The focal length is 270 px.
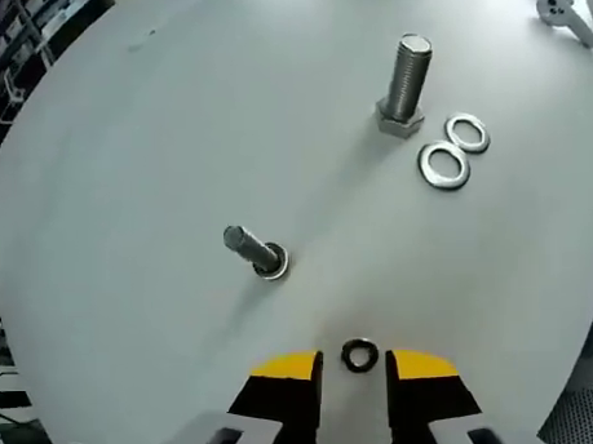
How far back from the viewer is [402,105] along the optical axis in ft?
0.473

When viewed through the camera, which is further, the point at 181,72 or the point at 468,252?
the point at 181,72

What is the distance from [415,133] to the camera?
6.48 inches

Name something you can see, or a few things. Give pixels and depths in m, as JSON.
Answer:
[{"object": "white desk", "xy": [151, 149], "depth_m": 0.201}, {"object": "small bolt", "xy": [252, 248], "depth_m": 0.106}, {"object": "small dark washer", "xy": [359, 355], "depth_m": 0.130}, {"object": "large bolt", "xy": [406, 81], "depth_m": 0.127}]

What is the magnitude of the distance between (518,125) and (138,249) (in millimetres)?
304

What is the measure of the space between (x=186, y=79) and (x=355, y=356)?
0.879 ft

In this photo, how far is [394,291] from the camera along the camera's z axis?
137 mm

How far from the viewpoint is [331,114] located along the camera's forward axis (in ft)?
0.588

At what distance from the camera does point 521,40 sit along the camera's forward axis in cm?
18.9

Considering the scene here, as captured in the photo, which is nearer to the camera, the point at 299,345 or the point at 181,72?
the point at 299,345

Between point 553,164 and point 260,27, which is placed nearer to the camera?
point 553,164

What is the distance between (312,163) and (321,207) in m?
0.030

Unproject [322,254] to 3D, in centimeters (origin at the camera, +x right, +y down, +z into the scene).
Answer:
(1.4, 1.8, 15.0)

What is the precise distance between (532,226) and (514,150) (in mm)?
60

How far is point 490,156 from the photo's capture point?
5.92 inches

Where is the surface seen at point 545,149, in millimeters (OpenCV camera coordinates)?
(193, -62, 144)

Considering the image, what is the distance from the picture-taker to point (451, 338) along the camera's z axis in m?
0.122

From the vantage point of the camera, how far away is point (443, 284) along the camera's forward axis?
0.132m
